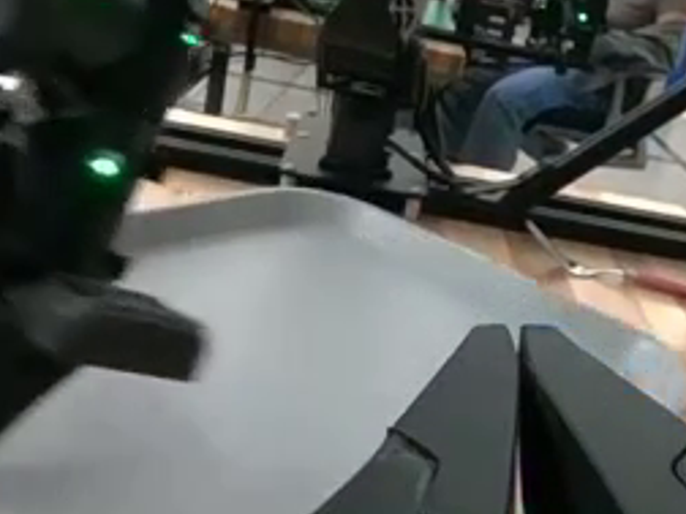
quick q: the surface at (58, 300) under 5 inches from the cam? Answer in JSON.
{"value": false}
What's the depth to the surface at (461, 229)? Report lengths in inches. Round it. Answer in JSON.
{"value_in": 29}
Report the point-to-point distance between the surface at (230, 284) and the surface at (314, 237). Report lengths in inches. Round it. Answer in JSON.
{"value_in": 4}
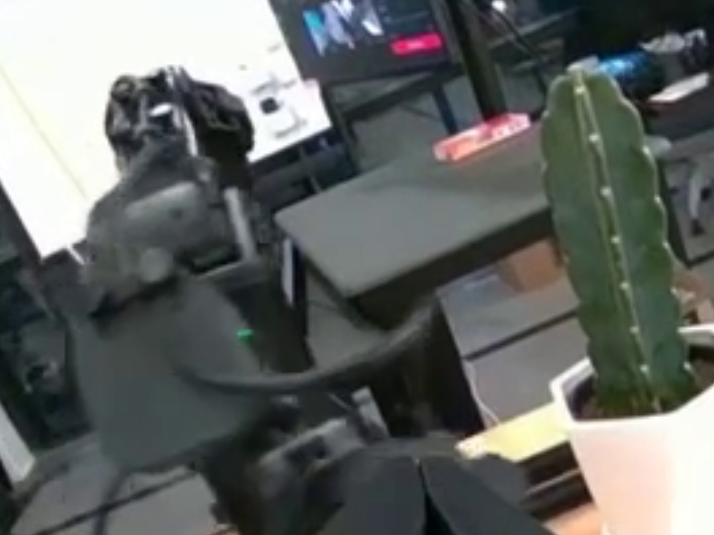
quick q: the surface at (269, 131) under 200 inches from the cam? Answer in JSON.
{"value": true}
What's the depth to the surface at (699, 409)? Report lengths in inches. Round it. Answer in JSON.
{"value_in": 22}
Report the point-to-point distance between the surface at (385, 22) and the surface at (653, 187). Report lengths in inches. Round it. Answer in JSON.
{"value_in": 26}
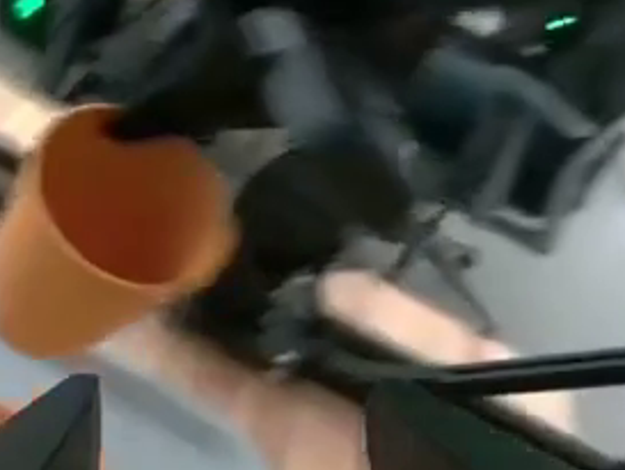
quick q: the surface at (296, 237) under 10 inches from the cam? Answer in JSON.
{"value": false}
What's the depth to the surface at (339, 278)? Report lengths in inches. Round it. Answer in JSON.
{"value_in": 28}
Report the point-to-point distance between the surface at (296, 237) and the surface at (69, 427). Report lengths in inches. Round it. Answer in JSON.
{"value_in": 18}
